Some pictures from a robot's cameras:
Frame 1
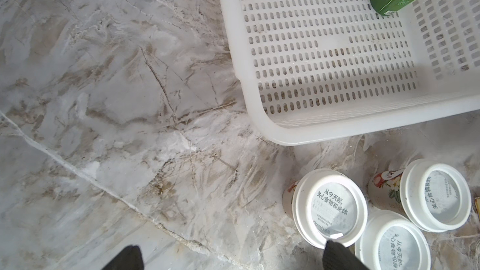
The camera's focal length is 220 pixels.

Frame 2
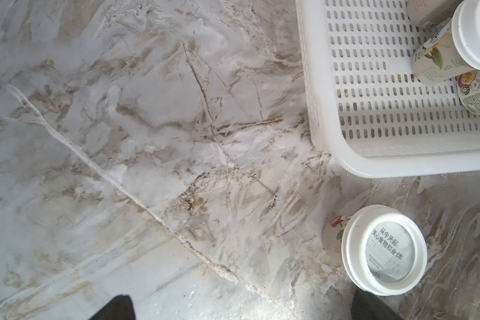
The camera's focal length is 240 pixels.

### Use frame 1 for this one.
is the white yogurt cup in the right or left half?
Right

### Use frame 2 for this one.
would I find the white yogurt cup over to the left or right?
Right

